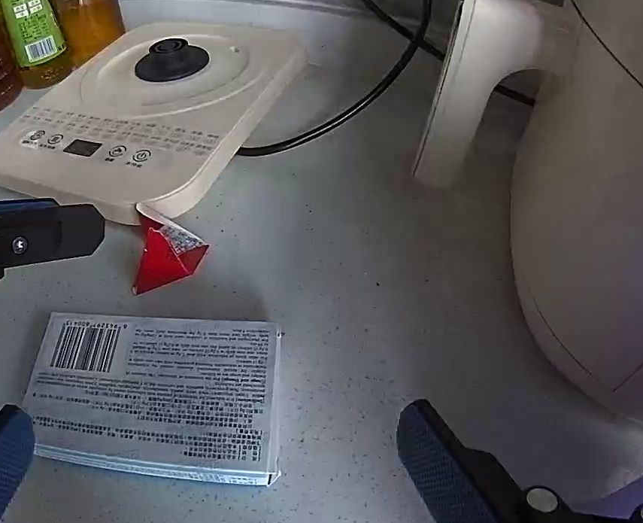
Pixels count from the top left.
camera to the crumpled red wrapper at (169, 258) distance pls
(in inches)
8 in.
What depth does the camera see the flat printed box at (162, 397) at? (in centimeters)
16 cm.
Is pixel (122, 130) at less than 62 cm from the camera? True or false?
True.
